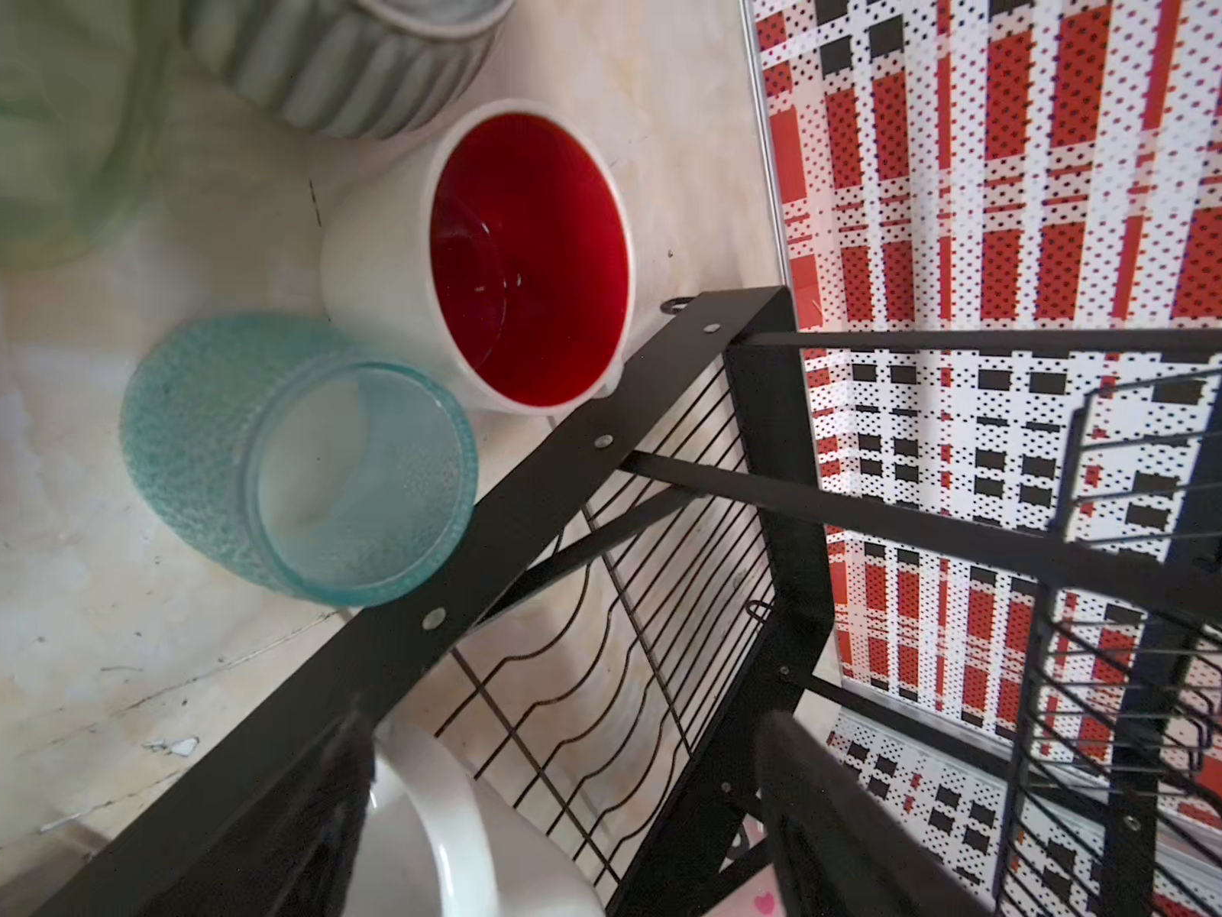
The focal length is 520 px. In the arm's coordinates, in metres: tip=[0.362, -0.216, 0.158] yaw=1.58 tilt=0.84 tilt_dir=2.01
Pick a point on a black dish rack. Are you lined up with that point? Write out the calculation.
Black dish rack: pixel (534, 491)
Where the gripper would land if it went straight down: (293, 555)
Gap right in the picture ~ 0.074 m
Gap up in the picture ~ 0.019 m
Picture right, in the arm's axes = (cos(yaw), sin(yaw)) = (cos(1.58), sin(1.58)) = (-0.009, 1.000)
Picture up, in the arm's axes = (-sin(yaw), cos(yaw)) = (-1.000, -0.009)
Move = gap right * picture right + gap up * picture up = 0.074 * (-0.009, 1.000) + 0.019 * (-1.000, -0.009) = (-0.020, 0.074) m
Goal = tip + move = (0.362, -0.216) + (-0.020, 0.074) = (0.342, -0.142) m
Distance to move = sqrt((-0.020)**2 + 0.074**2) = 0.077 m
Lined up (within 0.02 m)? 0.077 >= 0.02, so no
